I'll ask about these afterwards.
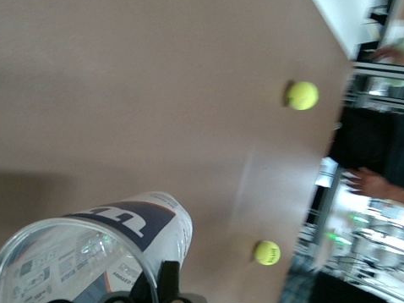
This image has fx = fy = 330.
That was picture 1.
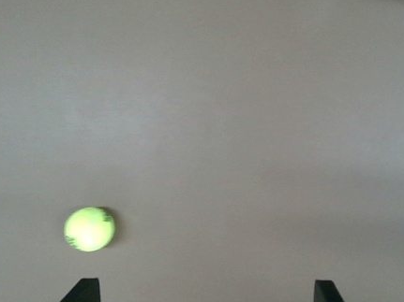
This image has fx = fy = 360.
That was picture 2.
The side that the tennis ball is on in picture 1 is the right.
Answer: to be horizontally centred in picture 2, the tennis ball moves right.
